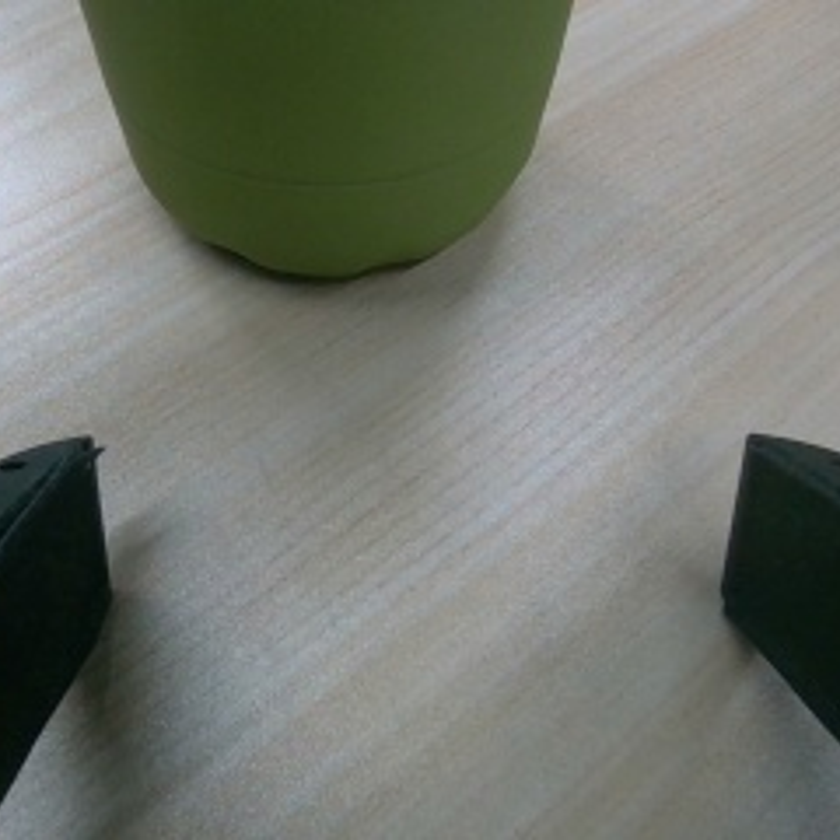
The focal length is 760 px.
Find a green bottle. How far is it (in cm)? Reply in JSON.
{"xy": [327, 117], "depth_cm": 9.4}
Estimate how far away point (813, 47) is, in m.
0.158
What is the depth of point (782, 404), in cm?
11.8
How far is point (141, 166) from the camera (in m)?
0.120
